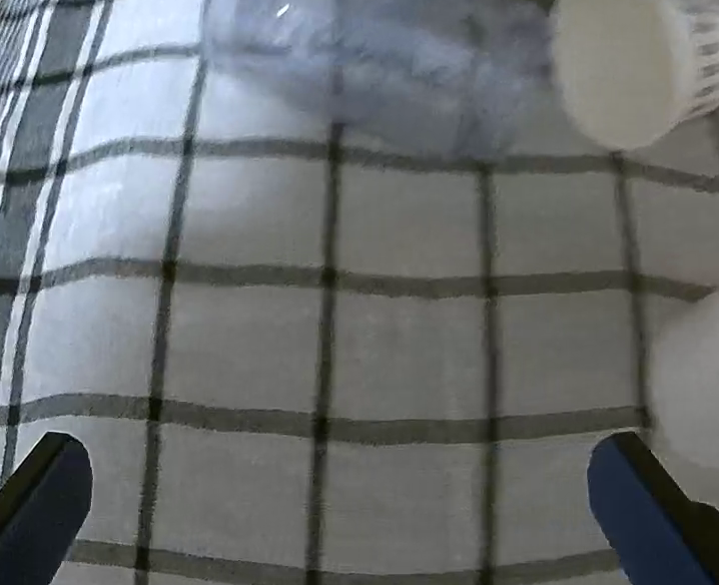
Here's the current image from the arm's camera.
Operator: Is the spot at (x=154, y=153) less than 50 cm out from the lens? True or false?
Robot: True.
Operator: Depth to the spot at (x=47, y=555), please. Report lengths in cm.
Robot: The camera is 9 cm from the spot at (x=47, y=555).
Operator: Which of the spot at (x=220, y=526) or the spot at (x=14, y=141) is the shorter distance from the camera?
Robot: The spot at (x=220, y=526) is in front.
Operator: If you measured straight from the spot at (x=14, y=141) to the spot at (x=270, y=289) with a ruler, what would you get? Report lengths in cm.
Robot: It comes to 15 cm.
